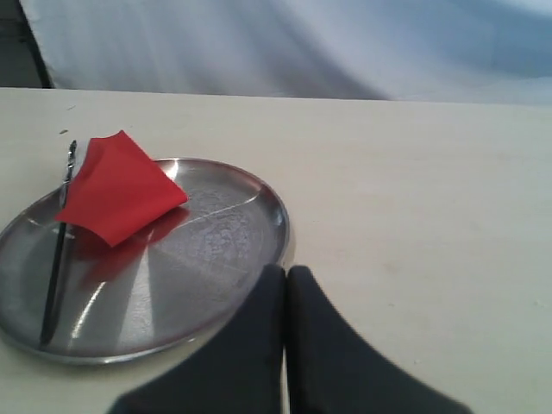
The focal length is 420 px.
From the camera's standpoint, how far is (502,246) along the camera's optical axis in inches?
15.90

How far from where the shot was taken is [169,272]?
0.38 metres

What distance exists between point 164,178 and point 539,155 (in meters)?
0.46

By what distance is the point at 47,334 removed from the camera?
0.32m

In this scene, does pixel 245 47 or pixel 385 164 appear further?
pixel 245 47

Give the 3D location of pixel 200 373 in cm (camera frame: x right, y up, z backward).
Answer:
(-1.1, -2.8, -6.4)

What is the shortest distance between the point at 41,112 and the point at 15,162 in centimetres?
16.1

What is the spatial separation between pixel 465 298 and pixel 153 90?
1063 millimetres

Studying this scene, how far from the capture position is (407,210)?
453 mm

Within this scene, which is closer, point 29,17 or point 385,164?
point 385,164

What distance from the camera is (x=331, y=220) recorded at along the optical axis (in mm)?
442

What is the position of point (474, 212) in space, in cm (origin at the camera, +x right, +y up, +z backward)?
(20.9, -2.4, -44.7)

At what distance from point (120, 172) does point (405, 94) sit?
851 mm

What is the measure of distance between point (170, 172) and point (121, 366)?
0.24m

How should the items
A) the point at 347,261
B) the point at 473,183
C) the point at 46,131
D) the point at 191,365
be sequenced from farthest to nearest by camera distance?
the point at 46,131
the point at 473,183
the point at 347,261
the point at 191,365

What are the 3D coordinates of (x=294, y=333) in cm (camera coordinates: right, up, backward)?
(0.4, -3.0, -8.9)

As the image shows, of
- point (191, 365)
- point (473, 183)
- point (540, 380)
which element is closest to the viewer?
point (191, 365)

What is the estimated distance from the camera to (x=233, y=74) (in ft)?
3.76

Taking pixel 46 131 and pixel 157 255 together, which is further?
pixel 46 131

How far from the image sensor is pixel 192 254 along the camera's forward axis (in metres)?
0.40

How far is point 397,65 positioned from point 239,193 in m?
0.74

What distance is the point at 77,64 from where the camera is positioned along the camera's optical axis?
1210 millimetres

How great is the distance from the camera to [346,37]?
3.410ft
